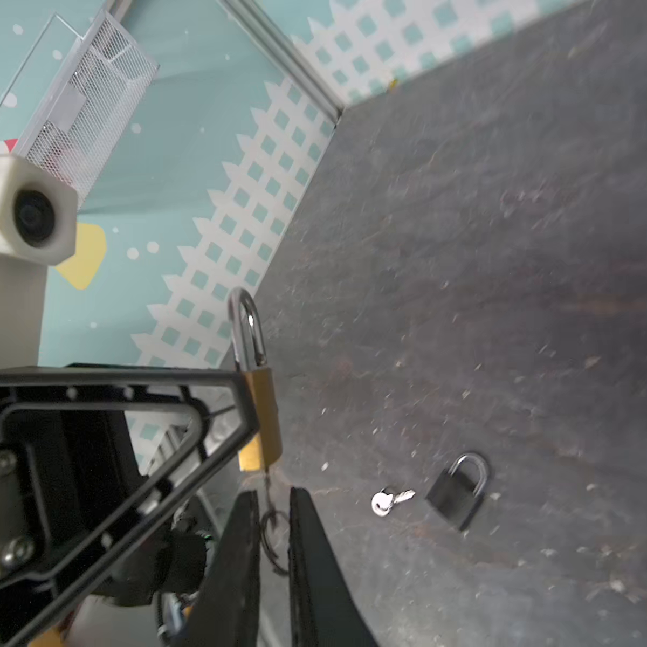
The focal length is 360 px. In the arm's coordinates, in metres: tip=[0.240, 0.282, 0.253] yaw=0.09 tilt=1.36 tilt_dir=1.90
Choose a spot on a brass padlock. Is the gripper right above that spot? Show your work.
Brass padlock: pixel (264, 450)
Spot straight below the gripper: (586, 611)
Error right in the picture ≈ 0.005 m (measured parallel to the ground, though from here the point appears left of the landing spot)
Error up in the picture ≈ 0.014 m
Picture right, in the arm's axes = (cos(yaw), sin(yaw)) = (cos(0.09), sin(0.09)) = (0.996, 0.090)
Picture up, in the arm's axes = (-sin(yaw), cos(yaw)) = (-0.090, 0.996)
Move = error right × picture right + error up × picture up = 0.005 × (0.996, 0.090) + 0.014 × (-0.090, 0.996) = (0.004, 0.014) m
Goal = tip + move = (0.240, 0.282) + (0.004, 0.014) = (0.244, 0.296) m
Distance to move = √(0.004² + 0.014²) = 0.015 m
Lined up (within 0.02 m)? 0.015 < 0.02, so yes
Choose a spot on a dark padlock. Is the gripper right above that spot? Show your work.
Dark padlock: pixel (454, 497)
Spot straight below the gripper: (586, 611)
Error right in the picture ≈ -0.048 m
Error up in the picture ≈ 0.069 m
Picture right, in the arm's axes = (cos(yaw), sin(yaw)) = (cos(0.09), sin(0.09)) = (0.996, 0.090)
Picture up, in the arm's axes = (-sin(yaw), cos(yaw)) = (-0.090, 0.996)
Move = error right × picture right + error up × picture up = -0.048 × (0.996, 0.090) + 0.069 × (-0.090, 0.996) = (-0.054, 0.064) m
Goal = tip + move = (0.240, 0.282) + (-0.054, 0.064) = (0.186, 0.346) m
Distance to move = √((-0.054)² + 0.064²) = 0.084 m
Lined up (within 0.02 m)? 0.084 ≥ 0.02, so no
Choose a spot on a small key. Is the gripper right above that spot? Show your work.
Small key: pixel (386, 497)
Spot straight below the gripper: (586, 611)
Error right in the picture ≈ -0.113 m
Error up in the picture ≈ 0.087 m
Picture right, in the arm's axes = (cos(yaw), sin(yaw)) = (cos(0.09), sin(0.09)) = (0.996, 0.090)
Picture up, in the arm's axes = (-sin(yaw), cos(yaw)) = (-0.090, 0.996)
Move = error right × picture right + error up × picture up = -0.113 × (0.996, 0.090) + 0.087 × (-0.090, 0.996) = (-0.120, 0.076) m
Goal = tip + move = (0.240, 0.282) + (-0.120, 0.076) = (0.120, 0.358) m
Distance to move = √((-0.120)² + 0.076²) = 0.142 m
Lined up (within 0.02 m)? 0.142 ≥ 0.02, so no
